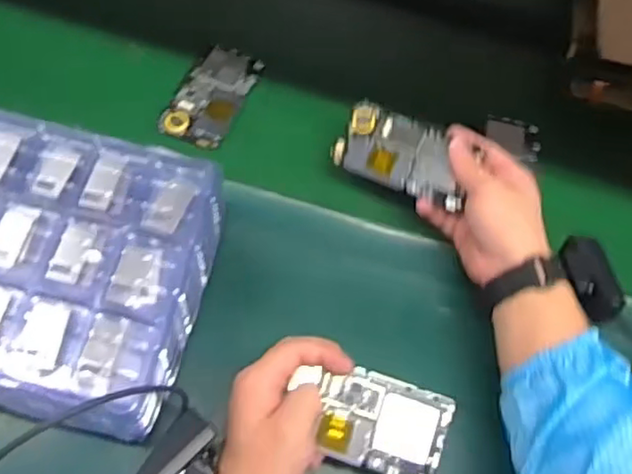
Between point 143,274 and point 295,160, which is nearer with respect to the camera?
point 143,274

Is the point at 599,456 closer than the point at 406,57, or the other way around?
the point at 599,456

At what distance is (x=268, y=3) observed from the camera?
73.9 centimetres

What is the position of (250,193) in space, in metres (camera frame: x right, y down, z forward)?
(-0.057, -0.038, 0.541)

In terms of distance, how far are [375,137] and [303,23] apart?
23.1 cm

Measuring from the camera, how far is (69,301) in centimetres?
43.8

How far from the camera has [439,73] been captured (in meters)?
0.678

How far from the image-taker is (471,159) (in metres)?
0.536

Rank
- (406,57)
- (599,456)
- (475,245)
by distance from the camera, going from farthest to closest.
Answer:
(406,57) → (475,245) → (599,456)

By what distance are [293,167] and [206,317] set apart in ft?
0.766

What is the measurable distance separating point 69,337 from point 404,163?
1.039 ft

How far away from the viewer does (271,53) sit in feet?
2.480

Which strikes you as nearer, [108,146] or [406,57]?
[108,146]

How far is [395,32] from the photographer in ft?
2.227

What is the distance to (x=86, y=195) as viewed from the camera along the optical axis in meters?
0.478

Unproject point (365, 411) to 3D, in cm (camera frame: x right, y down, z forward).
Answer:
(3.7, 13.0, 46.7)

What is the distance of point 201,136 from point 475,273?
0.954 feet

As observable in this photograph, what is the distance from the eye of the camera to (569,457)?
42.4cm

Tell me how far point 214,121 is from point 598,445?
43.2 cm

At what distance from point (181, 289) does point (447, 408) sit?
218 mm

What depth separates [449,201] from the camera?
21.89 inches

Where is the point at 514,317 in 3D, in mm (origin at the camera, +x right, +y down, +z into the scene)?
(152, 62, 482)

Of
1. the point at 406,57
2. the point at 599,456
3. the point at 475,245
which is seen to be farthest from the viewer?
the point at 406,57
